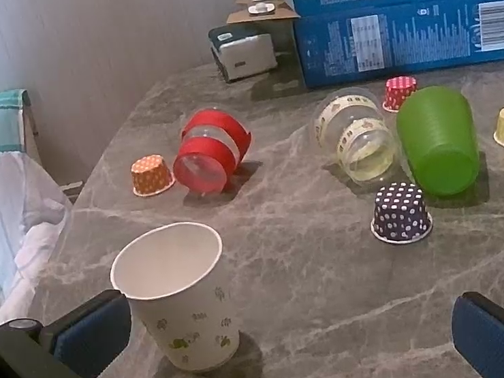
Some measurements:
grip width for the red-banded jar (millimeters): 66
proximity winner the orange baking cup seen at (x=152, y=177) vs the green cup seen at (x=436, y=128): green cup
estimated 3D distance, the orange baking cup seen at (x=152, y=177) to the red-banded jar seen at (x=213, y=149) (millimeters): 90
the green cup seen at (x=436, y=128) measured width (millimeters): 64
